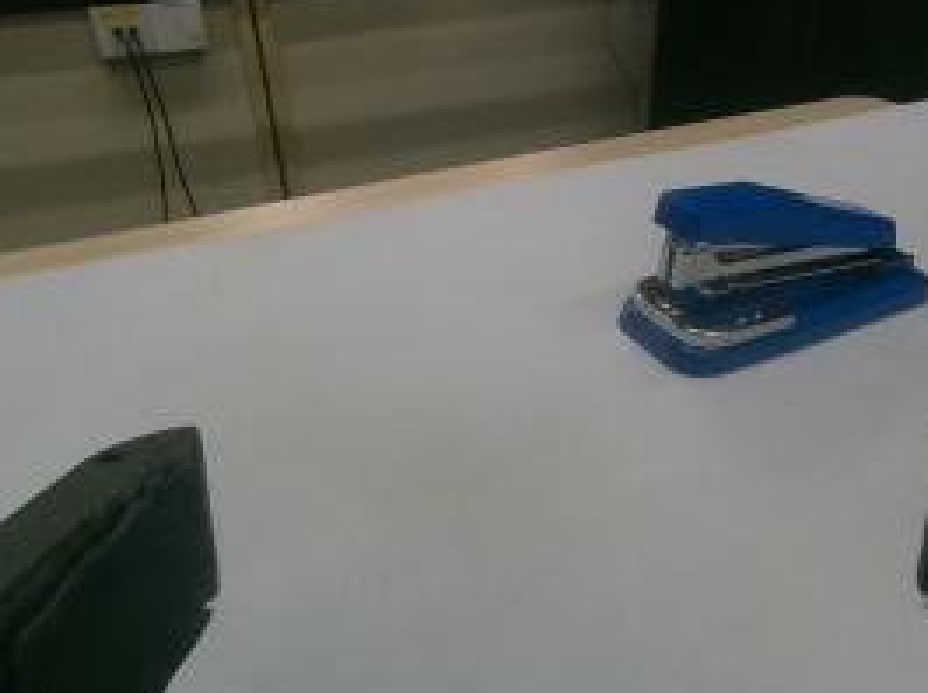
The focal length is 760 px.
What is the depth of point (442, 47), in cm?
153.4
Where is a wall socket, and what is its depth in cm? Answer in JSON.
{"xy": [166, 26], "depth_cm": 125.6}
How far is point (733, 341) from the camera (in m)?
0.286
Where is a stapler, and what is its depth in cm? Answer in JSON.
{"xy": [786, 271], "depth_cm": 30.2}
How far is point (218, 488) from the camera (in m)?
0.241
